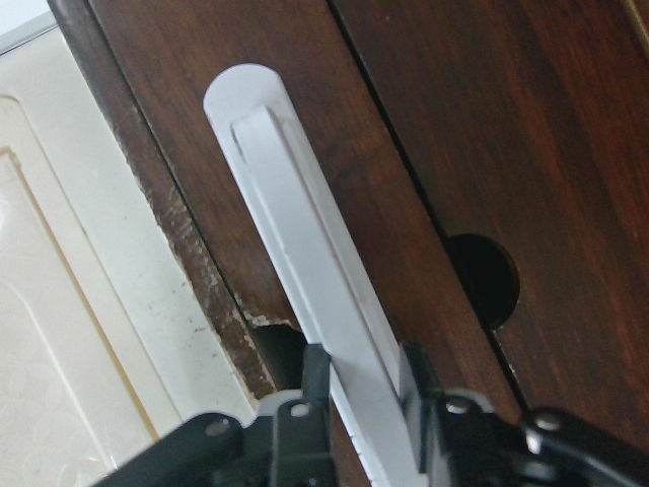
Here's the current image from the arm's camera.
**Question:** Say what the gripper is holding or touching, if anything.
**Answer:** It is holding a long white object with a rounded end.

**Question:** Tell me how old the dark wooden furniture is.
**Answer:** I can't tell the furniture's age from a photo.

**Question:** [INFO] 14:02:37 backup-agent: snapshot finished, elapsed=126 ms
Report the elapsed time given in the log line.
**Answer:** 126 ms

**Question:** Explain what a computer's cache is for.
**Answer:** A cache keeps frequently used data close at hand so it can be accessed faster.

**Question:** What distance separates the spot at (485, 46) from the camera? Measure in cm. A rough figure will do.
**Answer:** Somewhere near 17 centimeters.

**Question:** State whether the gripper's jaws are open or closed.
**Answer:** Closed around an object

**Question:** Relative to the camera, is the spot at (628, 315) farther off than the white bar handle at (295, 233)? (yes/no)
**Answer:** yes

